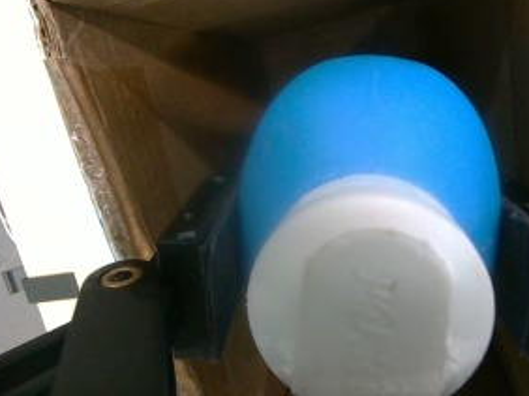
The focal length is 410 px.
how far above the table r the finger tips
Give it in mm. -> The tips are 142 millimetres up.
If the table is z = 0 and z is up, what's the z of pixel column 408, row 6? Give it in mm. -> It's 15 millimetres up.
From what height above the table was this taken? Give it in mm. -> The camera is at 250 millimetres.
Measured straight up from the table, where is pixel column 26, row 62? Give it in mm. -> It's 0 millimetres up.
